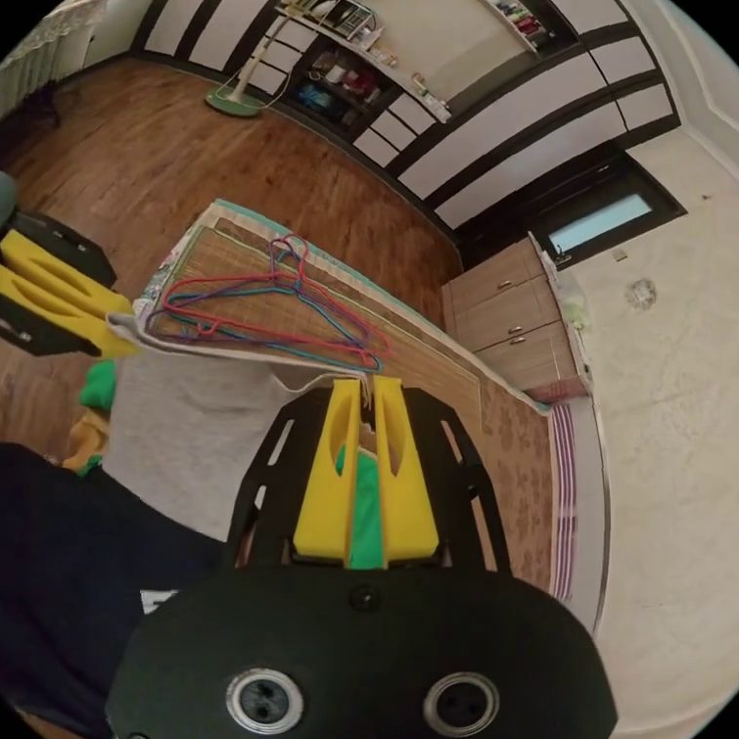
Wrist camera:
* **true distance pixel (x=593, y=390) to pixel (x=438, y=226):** 2052 millimetres
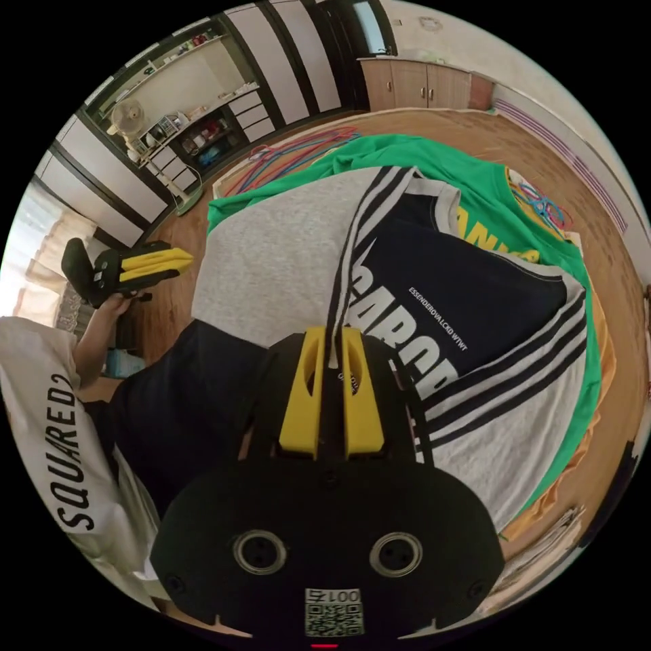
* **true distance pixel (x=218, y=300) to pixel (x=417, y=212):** 270 millimetres
